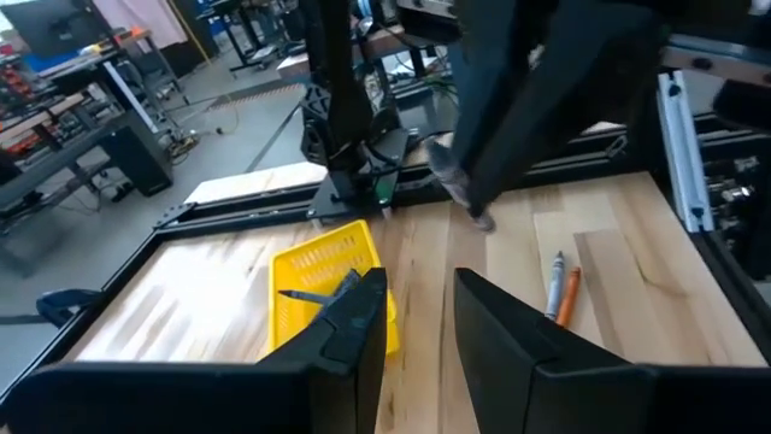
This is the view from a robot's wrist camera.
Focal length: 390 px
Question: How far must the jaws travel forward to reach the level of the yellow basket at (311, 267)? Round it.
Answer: Approximately 30 cm.

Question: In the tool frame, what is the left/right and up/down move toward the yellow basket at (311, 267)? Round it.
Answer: 10 cm to the left / 15 cm down.

